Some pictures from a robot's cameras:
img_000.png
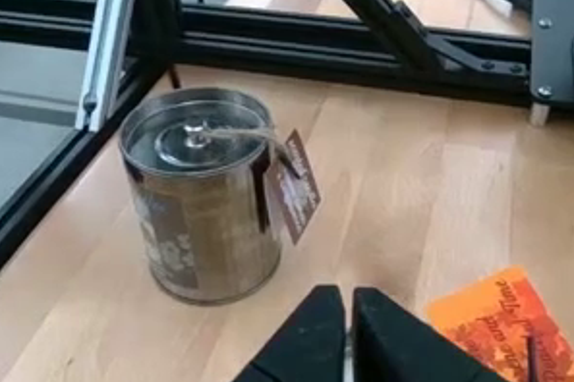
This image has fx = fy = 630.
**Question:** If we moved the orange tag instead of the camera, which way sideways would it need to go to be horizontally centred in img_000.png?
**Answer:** left

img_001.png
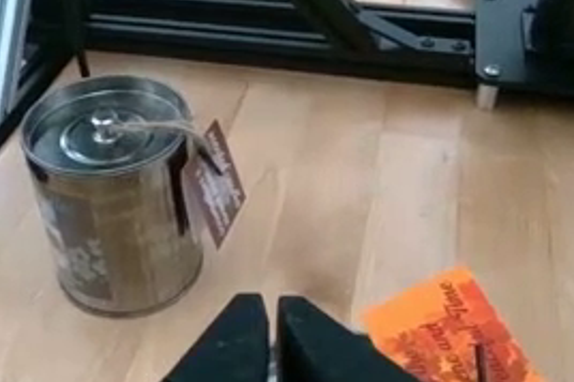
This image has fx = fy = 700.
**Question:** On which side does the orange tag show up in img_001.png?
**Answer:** right

